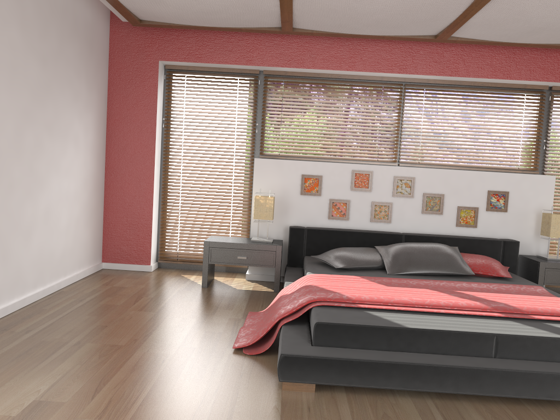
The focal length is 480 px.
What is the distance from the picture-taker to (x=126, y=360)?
8.58 ft

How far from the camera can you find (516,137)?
16.1 ft

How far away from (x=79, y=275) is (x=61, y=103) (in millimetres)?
1521

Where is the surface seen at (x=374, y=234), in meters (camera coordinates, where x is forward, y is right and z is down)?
(4.55, 0.89, 0.23)

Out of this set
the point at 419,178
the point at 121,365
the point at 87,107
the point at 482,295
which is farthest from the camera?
the point at 419,178

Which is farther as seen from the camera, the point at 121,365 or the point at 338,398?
the point at 121,365

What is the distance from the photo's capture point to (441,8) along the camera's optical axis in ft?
11.8

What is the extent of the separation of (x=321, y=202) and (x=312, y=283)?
166 centimetres

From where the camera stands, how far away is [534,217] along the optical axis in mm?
4683

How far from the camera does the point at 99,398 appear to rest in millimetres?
2175

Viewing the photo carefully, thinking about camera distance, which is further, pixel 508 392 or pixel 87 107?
pixel 87 107

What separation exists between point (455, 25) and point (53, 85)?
3.24m

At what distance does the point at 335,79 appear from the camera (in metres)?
4.95

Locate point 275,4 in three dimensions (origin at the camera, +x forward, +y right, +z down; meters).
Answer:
(3.75, -0.04, -1.59)

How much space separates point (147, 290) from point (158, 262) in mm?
985

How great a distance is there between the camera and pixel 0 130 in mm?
3100

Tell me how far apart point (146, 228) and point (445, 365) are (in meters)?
3.38

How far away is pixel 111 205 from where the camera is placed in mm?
4883

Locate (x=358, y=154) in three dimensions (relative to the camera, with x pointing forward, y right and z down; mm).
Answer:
(4977, 805, -570)

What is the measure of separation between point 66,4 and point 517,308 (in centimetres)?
393

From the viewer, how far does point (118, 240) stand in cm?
490

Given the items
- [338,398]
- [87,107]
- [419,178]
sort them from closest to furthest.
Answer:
[338,398]
[87,107]
[419,178]

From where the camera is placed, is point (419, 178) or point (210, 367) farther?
point (419, 178)
